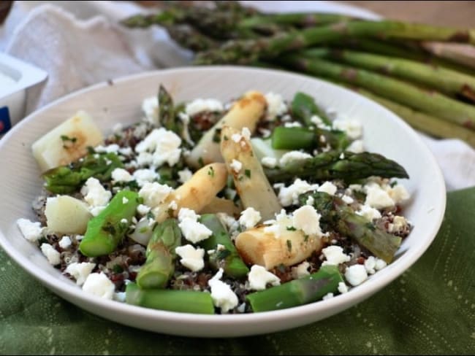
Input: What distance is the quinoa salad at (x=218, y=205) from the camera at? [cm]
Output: 43.1 centimetres.
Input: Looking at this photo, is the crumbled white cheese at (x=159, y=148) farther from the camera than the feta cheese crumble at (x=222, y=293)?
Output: Yes.
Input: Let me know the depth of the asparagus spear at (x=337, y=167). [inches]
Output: 17.5 inches.
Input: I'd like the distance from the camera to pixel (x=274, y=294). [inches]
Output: 14.7 inches.
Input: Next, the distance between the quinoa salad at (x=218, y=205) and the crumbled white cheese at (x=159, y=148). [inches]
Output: 1.8 inches.
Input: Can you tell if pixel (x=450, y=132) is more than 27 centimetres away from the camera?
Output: Yes.
